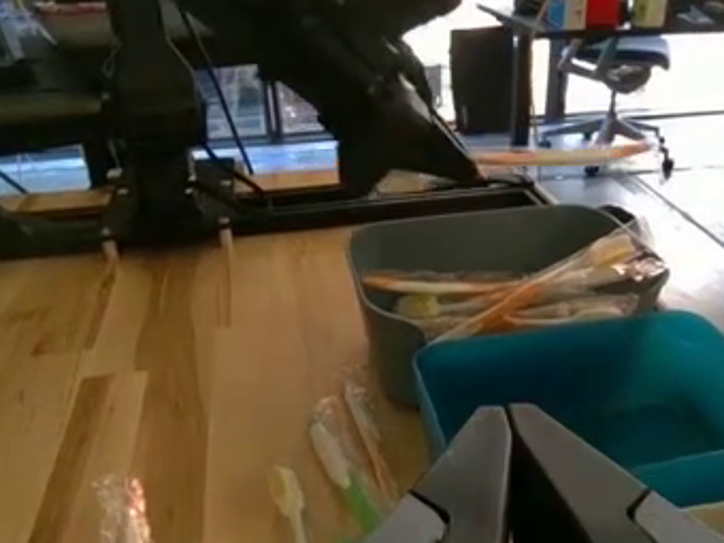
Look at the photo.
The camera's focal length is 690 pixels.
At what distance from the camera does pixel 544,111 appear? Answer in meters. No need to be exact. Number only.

3.52

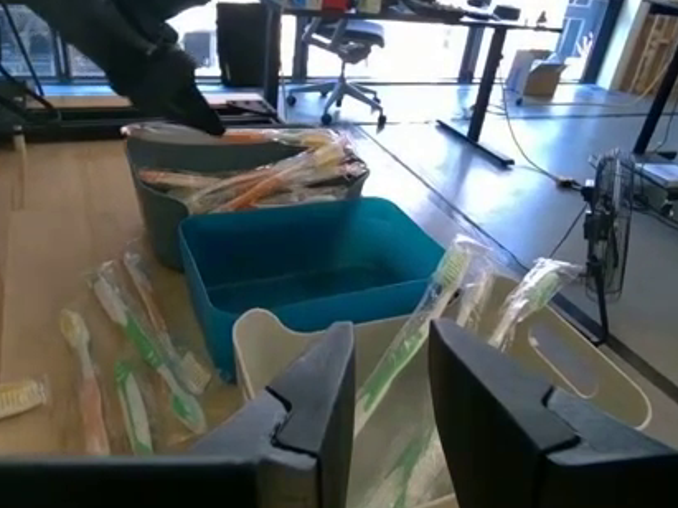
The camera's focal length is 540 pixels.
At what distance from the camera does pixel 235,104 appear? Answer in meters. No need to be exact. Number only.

0.79

